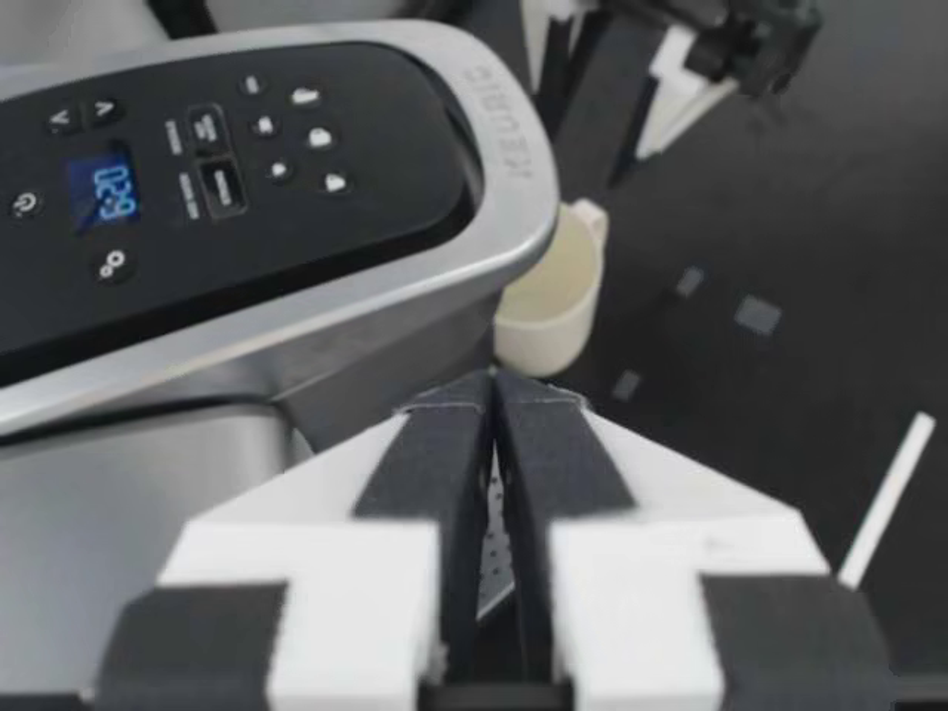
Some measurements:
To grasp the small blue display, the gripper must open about 17 mm.
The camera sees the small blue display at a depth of 252 mm.
